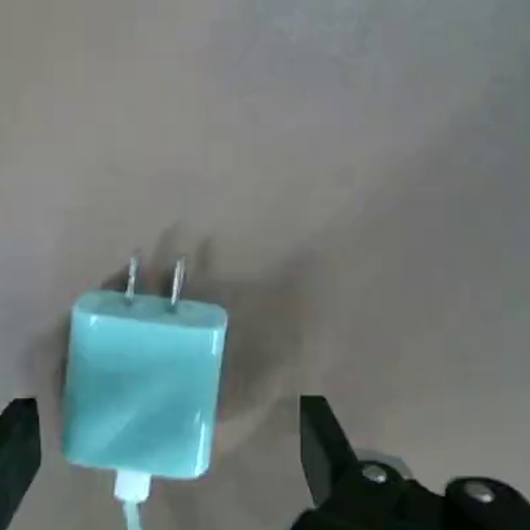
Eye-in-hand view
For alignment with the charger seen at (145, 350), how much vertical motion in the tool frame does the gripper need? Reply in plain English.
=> Approximately 2.6 cm up.
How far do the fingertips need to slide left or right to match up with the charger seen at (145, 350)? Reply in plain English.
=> Close to 0.6 cm to the left.
